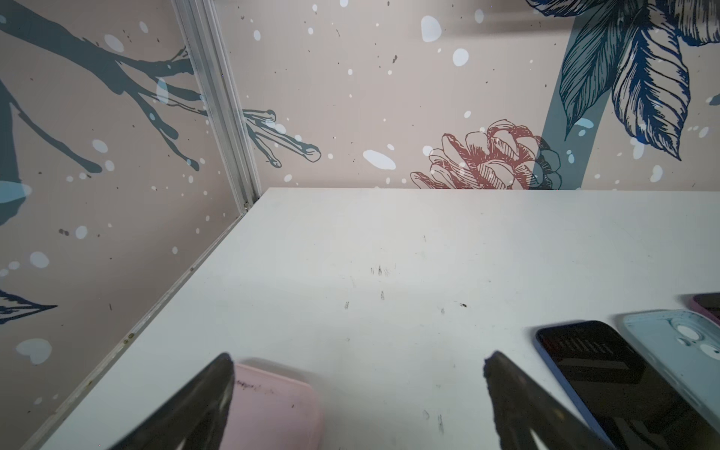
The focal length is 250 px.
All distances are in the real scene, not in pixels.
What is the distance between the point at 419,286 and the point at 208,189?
1.256 feet

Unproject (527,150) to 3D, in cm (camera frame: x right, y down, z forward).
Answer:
(29.8, -11.5, 44.7)

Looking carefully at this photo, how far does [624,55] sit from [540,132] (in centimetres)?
13.3

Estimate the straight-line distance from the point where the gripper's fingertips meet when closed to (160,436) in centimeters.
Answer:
5.9

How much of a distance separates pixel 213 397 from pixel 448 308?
0.227 m

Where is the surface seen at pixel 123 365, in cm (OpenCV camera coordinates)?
(-21.1, 12.2, 22.7)

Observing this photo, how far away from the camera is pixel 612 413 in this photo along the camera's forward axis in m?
0.178

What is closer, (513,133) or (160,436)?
(160,436)

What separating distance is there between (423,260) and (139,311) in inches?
14.50

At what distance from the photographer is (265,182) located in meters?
0.530

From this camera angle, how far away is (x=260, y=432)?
157 millimetres

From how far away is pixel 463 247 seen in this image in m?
0.337

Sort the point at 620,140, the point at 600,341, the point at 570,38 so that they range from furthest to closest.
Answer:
the point at 620,140 > the point at 570,38 > the point at 600,341

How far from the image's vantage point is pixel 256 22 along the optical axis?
398 mm

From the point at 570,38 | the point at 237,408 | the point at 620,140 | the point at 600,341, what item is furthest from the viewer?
the point at 620,140

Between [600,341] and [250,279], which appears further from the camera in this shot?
[250,279]

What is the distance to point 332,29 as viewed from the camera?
0.395 m

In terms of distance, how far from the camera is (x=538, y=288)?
10.83 inches

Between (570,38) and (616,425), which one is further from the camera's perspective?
(570,38)

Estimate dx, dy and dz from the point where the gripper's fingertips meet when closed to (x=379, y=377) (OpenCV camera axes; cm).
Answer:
(1.7, 7.0, 11.3)

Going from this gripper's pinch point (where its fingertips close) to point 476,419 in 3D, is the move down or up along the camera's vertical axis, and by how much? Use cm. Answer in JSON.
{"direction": "down", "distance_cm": 8.3}

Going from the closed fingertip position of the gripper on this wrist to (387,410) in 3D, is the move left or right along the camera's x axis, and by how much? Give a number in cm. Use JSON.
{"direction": "right", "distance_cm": 2.2}

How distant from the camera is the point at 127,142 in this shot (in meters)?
0.309

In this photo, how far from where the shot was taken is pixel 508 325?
0.241 m

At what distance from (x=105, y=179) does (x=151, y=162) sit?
6.1 cm

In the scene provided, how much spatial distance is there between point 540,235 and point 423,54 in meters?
0.307

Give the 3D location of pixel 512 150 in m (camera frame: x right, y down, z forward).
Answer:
(0.274, -0.116, 0.449)
